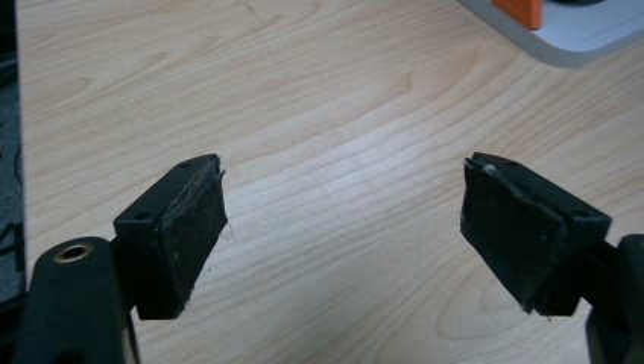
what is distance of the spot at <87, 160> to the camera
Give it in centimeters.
17.7cm

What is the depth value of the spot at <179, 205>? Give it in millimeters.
77mm

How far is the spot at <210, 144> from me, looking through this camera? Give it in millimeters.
181mm

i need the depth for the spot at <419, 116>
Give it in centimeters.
18.8cm

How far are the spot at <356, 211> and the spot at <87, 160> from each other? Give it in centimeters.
14.7cm

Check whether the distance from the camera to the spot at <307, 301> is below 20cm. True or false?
true

